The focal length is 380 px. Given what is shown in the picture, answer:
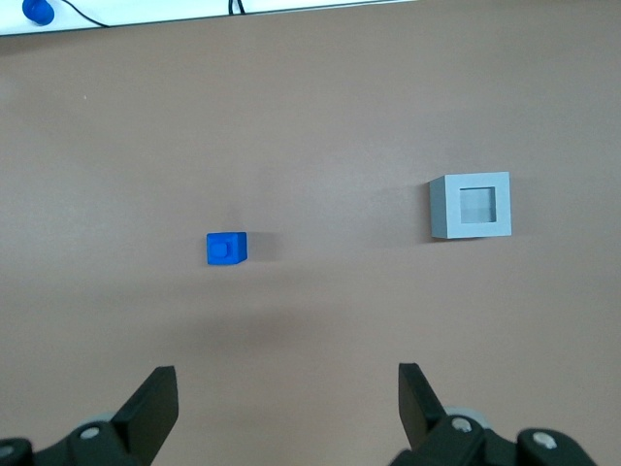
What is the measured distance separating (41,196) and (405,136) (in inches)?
24.14

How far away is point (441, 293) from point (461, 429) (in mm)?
548

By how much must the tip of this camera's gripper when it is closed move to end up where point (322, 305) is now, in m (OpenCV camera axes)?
(0.022, 0.064, 0.460)

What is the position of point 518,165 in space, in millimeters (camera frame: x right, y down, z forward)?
(331, -111, 603)

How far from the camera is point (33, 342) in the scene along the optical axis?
0.627 meters

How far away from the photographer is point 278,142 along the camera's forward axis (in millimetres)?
610

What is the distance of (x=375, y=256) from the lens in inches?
24.06

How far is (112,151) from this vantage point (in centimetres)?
61.7

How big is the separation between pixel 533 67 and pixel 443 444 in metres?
0.683

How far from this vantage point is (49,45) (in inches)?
24.21

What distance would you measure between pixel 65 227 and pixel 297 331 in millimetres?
426

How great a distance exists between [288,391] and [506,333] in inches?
14.59

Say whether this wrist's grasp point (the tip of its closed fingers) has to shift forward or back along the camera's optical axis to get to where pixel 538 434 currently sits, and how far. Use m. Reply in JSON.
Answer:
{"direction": "back", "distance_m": 0.065}

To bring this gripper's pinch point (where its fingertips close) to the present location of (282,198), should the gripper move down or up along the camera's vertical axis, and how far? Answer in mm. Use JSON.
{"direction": "up", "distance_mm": 111}

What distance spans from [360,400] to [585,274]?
0.422 m

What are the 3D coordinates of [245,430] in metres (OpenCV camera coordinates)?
(-0.115, 0.330, 0.622)

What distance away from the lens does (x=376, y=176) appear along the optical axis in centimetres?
60.8

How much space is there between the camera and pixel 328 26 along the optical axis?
1.983ft

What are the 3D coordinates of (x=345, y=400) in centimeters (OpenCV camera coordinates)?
(5.1, 27.7, 61.7)

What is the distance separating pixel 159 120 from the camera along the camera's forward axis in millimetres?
614

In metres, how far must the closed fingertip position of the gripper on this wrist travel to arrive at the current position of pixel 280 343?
0.482

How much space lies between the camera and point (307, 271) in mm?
614
